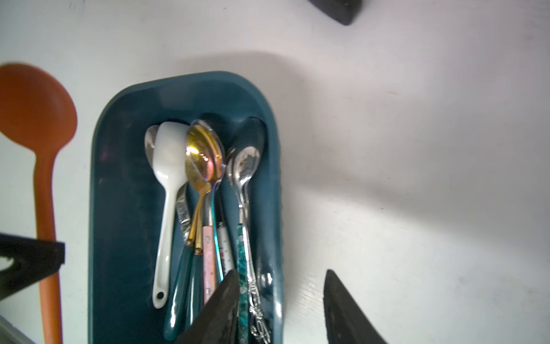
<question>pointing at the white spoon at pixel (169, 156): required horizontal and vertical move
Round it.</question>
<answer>Left by 0.11 meters; up by 0.01 meters</answer>
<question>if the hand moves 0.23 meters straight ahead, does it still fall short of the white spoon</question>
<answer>No</answer>
